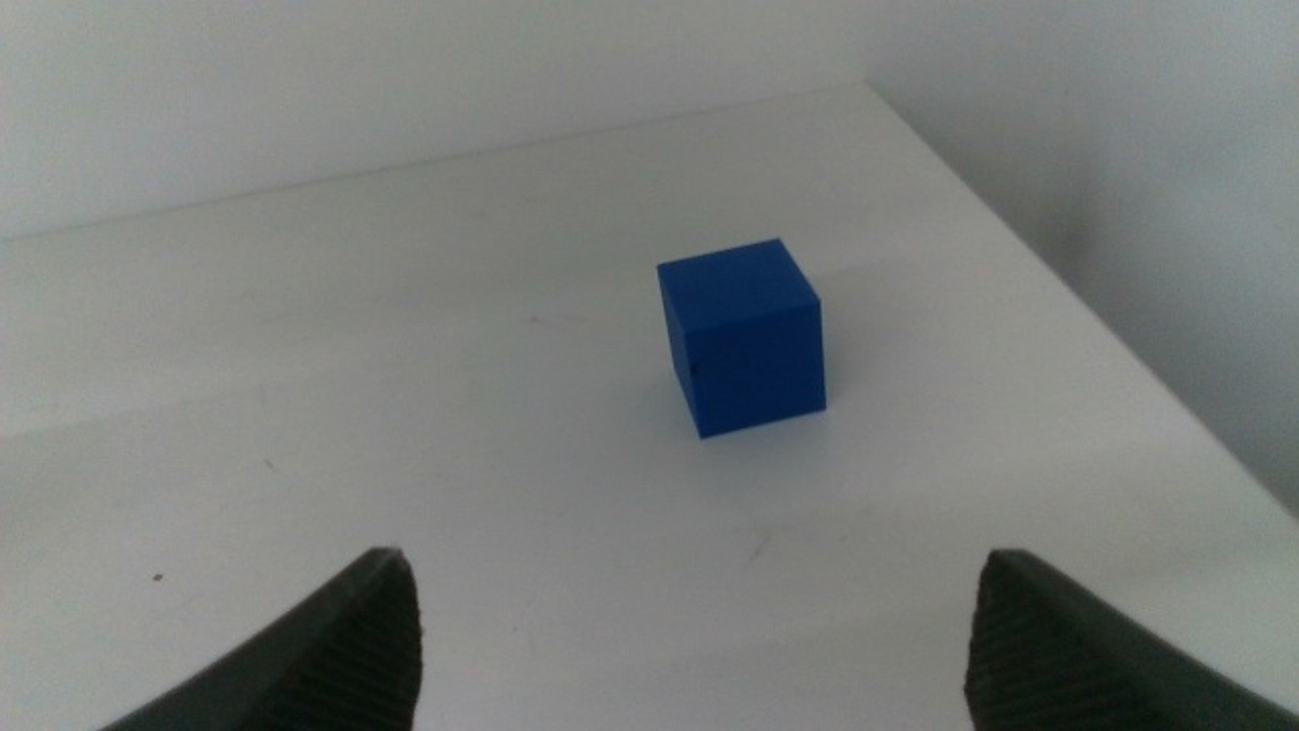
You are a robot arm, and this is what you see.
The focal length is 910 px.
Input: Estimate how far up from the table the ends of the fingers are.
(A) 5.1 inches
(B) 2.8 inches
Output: A
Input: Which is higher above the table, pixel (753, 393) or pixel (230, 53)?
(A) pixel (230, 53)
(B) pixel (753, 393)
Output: A
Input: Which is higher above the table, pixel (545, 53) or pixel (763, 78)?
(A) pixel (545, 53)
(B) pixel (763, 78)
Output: A
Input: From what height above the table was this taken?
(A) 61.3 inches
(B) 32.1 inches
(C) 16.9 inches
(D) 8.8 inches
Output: D
